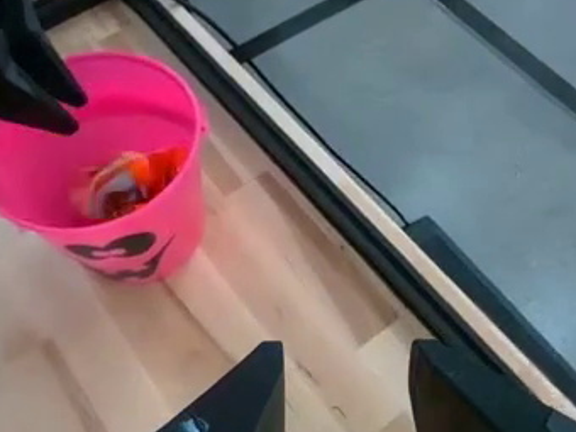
Ignoring left-right and up-down, how far ahead of the fingers along the approach axis is the black frame rail @ <329, 195>? A rough figure will do. 35 cm
